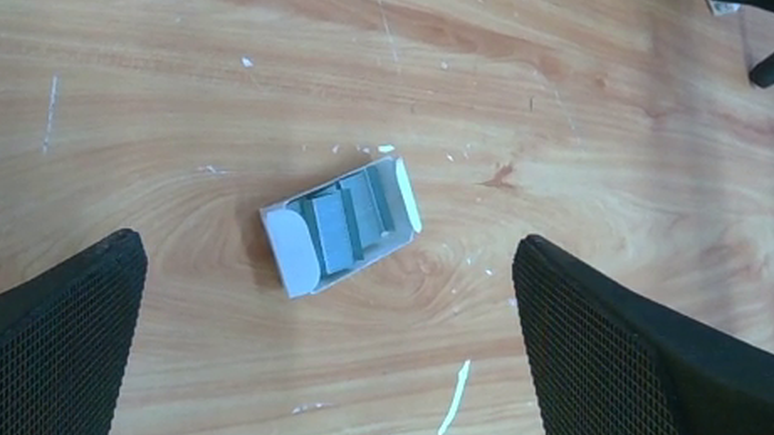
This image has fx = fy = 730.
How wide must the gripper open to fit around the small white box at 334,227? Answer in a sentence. The span of the small white box at 334,227 from edge to edge is 32 mm.
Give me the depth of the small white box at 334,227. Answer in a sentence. The image puts the small white box at 334,227 at a depth of 249 mm.
